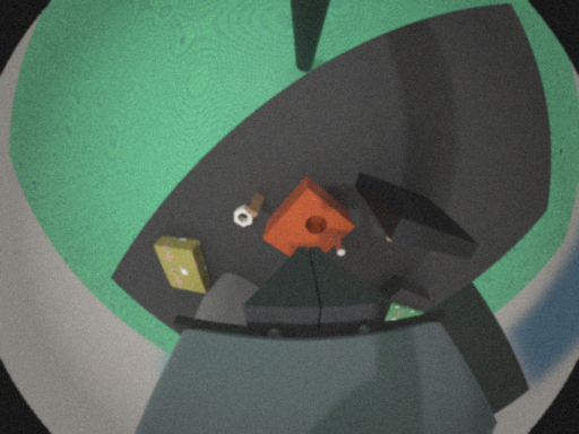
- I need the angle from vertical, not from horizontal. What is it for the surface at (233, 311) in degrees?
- 0°
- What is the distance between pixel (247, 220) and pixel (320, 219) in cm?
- 11 cm
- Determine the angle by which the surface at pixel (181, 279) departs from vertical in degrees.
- 90°
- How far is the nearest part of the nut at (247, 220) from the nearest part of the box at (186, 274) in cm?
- 9 cm
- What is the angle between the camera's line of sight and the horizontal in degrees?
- 61°
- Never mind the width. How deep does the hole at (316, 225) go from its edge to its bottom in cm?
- 3 cm
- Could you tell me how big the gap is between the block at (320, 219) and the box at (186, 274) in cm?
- 13 cm
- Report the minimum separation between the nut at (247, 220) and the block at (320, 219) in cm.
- 2 cm
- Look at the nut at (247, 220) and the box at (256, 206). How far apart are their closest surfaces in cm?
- 2 cm
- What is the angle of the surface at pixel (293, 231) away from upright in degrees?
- 90°
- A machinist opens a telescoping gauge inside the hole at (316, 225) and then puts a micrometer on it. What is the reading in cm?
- 3 cm
